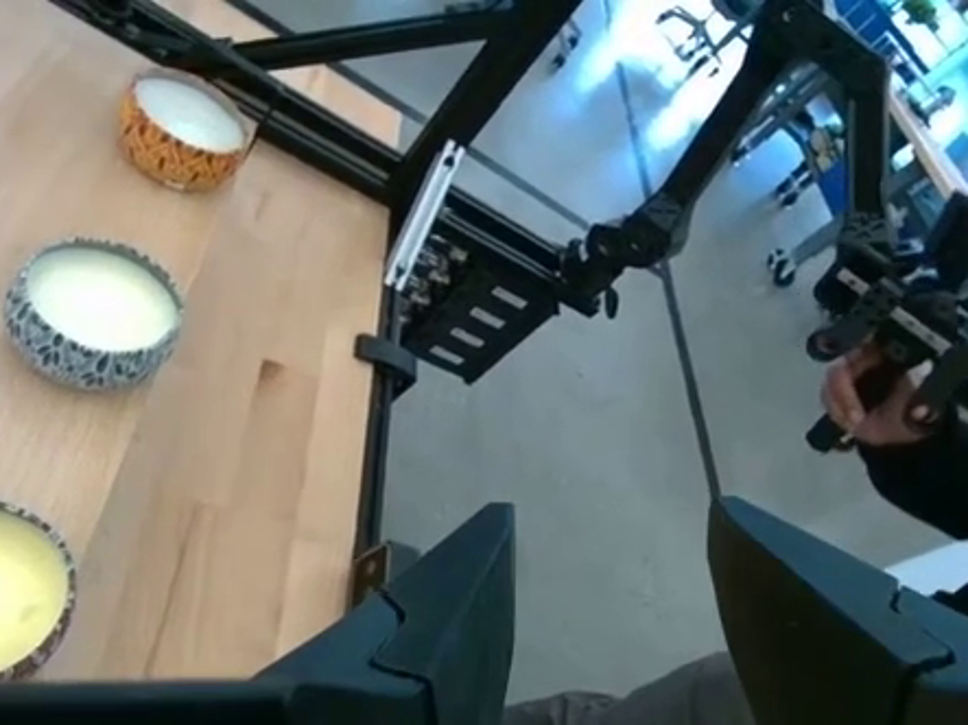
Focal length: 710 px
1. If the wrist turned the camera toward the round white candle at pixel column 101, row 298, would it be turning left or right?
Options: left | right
left
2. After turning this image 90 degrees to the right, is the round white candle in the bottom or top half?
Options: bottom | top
top
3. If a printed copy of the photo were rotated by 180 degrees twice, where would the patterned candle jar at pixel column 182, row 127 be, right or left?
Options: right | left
left
